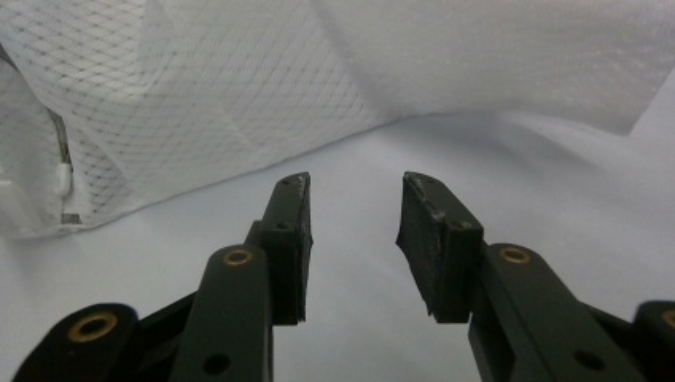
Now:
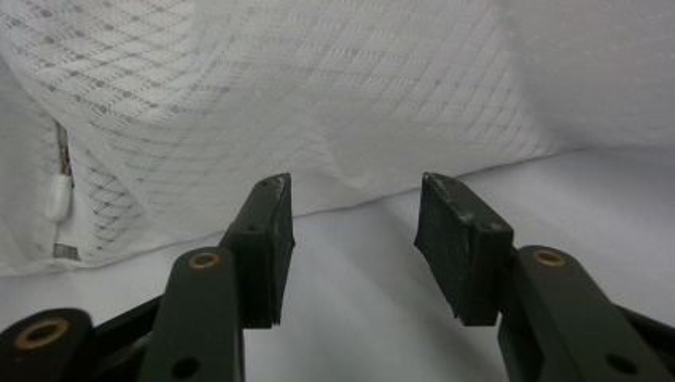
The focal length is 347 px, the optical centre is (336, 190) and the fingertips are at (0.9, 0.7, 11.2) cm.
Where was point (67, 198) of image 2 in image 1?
[69, 179]
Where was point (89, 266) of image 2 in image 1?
[88, 227]
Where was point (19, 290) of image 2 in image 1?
[37, 249]
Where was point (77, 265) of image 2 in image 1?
[79, 227]
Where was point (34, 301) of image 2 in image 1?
[50, 261]
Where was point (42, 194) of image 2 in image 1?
[50, 179]
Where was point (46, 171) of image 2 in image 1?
[52, 162]
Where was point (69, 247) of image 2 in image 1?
[72, 215]
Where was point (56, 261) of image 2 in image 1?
[64, 226]
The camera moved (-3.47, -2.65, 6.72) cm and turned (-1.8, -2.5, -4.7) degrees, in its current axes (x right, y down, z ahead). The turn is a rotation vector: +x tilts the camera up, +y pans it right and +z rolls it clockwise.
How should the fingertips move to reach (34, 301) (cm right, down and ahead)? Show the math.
Same point in image 1: (50, 261)
Lens distortion: small
With the camera's turn undone = (50, 261) rotated by (1.8, 2.5, 4.7) degrees = (72, 225)
Parallax in y = 225 - 301 = -76 px
Pixels from centre = 225 - 190 = 35 px
Depth = (focal length · move down - pixels from centre · move ahead) / parallax = (347 · (-2.65) - 35 · 6.72) / (-76) = (-919.55 - 235.2) / (-76) = -1154.75 / (-76) = 15.2 cm
Right of the camera ≈ -13.4 cm
Down from the camera ≈ 4.9 cm
Offset = (right, down, depth) - fingertips = (-13.4, 4.9, 15.2) - (0.9, 0.7, 11.2) = (-14.3, 4.2, 4.0) cm
Between the fingers? no
